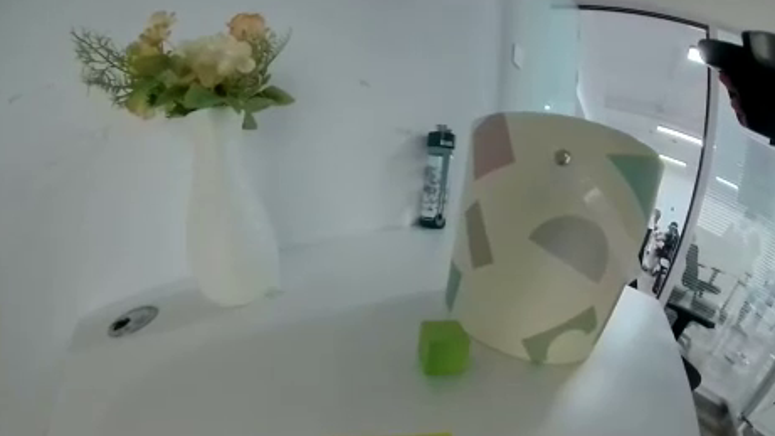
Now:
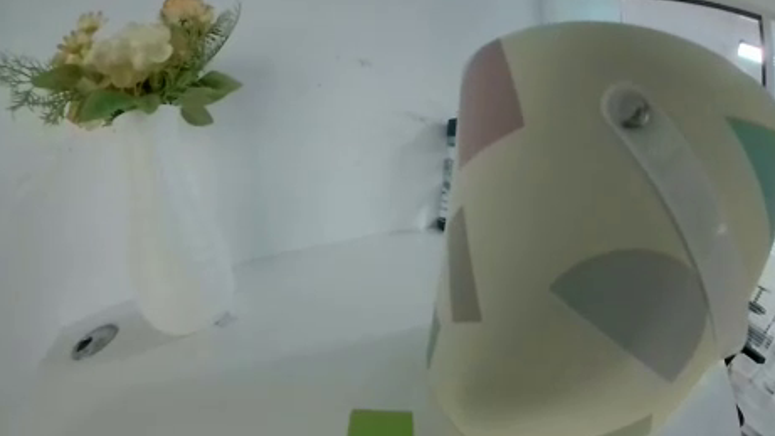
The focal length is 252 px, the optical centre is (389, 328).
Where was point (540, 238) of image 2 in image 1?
[523, 216]
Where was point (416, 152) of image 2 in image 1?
[401, 160]
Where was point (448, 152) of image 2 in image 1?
[427, 160]
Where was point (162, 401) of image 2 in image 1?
[242, 350]
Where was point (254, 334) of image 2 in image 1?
[305, 301]
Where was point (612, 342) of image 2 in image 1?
[562, 263]
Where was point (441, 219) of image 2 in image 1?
[422, 218]
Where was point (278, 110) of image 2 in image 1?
[296, 120]
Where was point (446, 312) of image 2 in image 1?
[467, 265]
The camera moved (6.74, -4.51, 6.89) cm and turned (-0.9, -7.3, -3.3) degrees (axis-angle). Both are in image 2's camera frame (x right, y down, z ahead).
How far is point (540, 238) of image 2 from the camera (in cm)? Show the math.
Same point in image 1: (523, 216)
Lens distortion: too large to triangulate
Depth by eye ≈ 7.5 cm
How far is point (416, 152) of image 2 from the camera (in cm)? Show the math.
Same point in image 1: (401, 160)
Lens distortion: too large to triangulate
Depth by eye ≈ 44.7 cm
